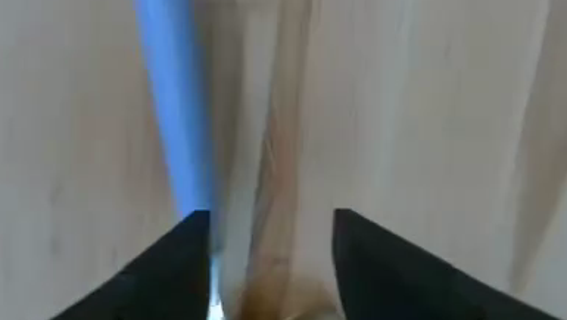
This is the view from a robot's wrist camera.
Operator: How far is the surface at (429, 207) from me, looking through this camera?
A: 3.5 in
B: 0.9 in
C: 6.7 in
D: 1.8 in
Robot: C
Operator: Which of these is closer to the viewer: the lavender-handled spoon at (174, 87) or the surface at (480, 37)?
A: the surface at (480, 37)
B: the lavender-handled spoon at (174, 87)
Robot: B
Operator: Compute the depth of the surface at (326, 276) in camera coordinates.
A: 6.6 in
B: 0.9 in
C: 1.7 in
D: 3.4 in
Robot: A
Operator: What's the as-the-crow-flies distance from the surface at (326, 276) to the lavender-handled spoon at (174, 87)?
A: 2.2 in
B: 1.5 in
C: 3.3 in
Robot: C
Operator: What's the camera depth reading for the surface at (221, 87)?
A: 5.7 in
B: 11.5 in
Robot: A
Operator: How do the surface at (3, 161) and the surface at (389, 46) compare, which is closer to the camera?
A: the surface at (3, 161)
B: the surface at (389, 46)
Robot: A
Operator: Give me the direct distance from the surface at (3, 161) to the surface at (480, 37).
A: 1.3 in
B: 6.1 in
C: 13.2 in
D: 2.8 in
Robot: B
